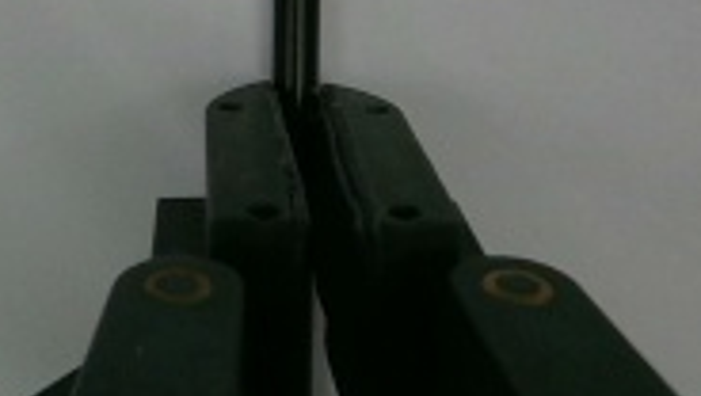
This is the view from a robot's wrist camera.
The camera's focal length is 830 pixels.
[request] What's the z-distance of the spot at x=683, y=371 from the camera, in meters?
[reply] 0.123 m.
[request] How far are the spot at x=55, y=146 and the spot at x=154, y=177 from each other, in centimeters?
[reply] 1.3 cm.
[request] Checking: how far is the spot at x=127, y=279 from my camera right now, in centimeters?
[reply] 7.3 cm.
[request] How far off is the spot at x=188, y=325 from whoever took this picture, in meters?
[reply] 0.069 m.
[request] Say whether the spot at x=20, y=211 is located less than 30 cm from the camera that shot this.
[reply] Yes.
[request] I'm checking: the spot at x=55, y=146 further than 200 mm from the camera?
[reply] No.
